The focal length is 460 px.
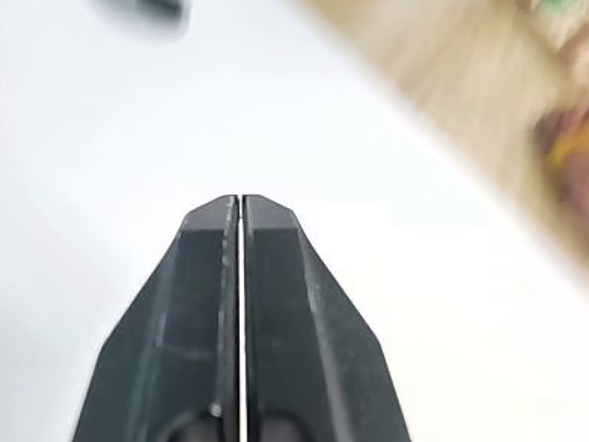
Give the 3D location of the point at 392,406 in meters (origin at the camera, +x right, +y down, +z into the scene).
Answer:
(0.012, 0.023, 0.062)

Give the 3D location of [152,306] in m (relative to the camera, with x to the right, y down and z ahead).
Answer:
(-0.020, 0.012, 0.064)

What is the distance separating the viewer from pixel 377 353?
0.216 ft

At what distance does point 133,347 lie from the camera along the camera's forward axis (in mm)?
60

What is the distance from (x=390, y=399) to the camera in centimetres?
6.2

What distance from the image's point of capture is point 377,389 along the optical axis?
0.06 metres

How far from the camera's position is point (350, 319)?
6.9 centimetres

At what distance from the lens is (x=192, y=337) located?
0.199 ft

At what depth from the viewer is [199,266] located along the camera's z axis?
0.229 feet

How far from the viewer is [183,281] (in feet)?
0.22

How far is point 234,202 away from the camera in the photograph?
9.0cm

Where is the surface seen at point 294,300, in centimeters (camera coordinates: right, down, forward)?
(0.0, 1.1, 6.7)
